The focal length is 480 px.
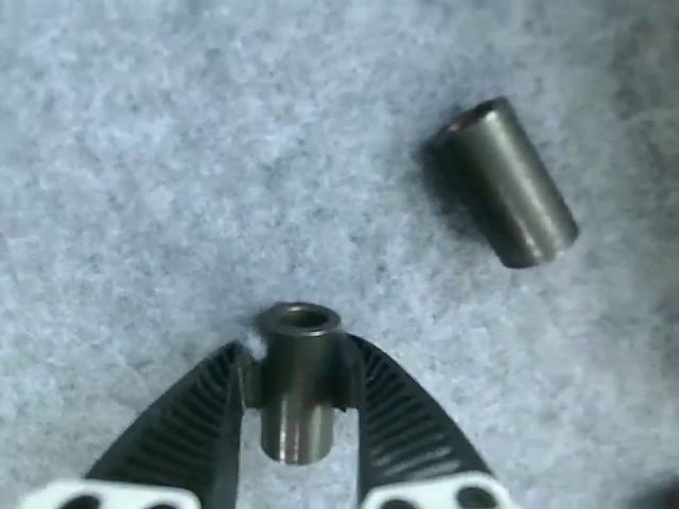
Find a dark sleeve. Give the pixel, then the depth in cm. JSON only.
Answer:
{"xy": [299, 383], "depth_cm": 11.3}

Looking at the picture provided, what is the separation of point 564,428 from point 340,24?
0.441ft

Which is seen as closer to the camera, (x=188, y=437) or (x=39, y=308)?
(x=188, y=437)

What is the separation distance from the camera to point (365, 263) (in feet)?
0.44

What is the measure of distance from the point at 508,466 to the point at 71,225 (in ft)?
0.48

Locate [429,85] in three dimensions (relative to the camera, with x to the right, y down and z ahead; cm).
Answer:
(2.1, -4.2, 12.0)

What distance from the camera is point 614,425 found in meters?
0.15

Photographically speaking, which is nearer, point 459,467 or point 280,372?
point 459,467

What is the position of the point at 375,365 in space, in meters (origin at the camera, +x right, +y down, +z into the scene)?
(0.007, 0.026, 0.111)

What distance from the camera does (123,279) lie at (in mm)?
130

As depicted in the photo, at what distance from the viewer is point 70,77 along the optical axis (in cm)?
11.5

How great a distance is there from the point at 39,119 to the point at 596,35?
0.14 m

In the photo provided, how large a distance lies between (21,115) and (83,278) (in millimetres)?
43

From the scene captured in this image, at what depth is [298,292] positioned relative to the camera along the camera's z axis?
0.13 m

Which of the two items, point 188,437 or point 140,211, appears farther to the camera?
point 140,211

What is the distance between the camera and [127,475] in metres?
0.08

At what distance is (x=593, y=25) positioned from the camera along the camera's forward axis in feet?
0.39

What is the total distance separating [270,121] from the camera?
12.1 cm
